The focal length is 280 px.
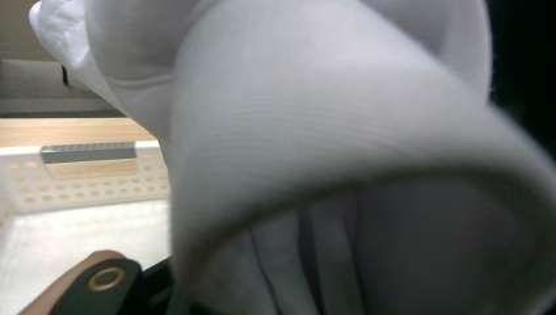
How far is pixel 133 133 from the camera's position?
1.341 ft

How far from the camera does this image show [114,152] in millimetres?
285

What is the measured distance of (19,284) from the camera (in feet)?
0.79

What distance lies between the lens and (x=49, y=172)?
27.3 cm

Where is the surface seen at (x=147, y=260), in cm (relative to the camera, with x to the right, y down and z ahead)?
(-12.6, 10.1, 27.6)

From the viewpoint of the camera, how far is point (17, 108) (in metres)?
1.41

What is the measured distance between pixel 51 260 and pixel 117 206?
0.245 feet

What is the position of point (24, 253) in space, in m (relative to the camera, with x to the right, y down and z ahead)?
(-0.232, 0.089, 0.259)

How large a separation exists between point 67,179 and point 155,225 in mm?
97

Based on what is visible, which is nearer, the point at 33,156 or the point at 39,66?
the point at 33,156

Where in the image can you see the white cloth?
(328, 131)

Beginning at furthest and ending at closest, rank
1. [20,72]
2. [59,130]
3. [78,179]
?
[20,72] > [59,130] > [78,179]

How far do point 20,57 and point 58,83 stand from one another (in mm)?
279

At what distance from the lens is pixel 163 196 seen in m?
0.33

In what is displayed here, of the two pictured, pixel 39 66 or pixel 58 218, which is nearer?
pixel 58 218

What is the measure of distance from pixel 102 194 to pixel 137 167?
5.0cm

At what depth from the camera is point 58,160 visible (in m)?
0.27

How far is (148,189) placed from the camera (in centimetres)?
32.3
